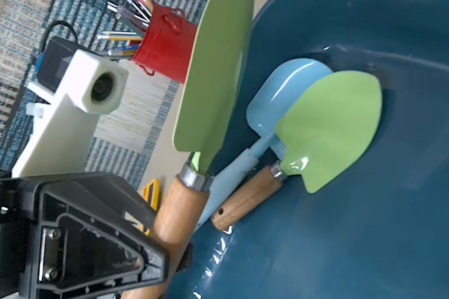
Length of the pale green blade at [327, 128]?
10.5 cm.
Would the pale green blade at [327, 128] make it through a 4 cm-wide passage?
No.
Depth of the pale green blade at [327, 128] from the viewer?
29.2 cm.
